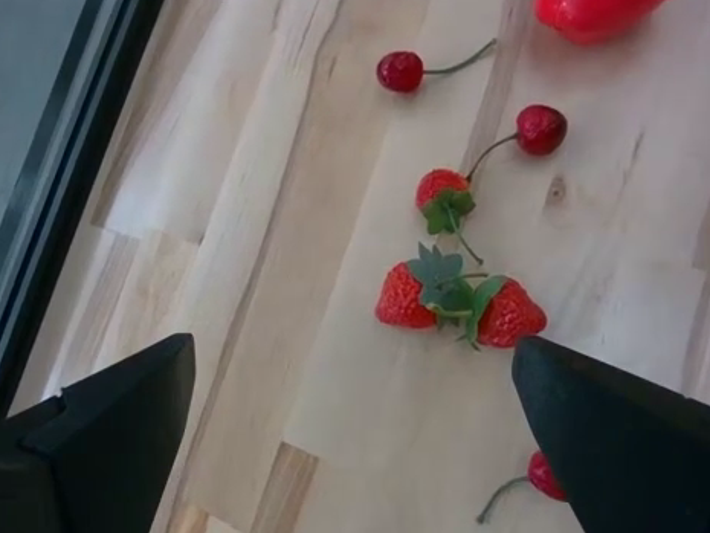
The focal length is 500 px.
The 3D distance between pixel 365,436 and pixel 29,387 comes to 8.9 in.
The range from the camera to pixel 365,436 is 9.9 in.
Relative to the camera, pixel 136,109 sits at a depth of 12.7 in.
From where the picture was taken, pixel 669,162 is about 9.5 in away.
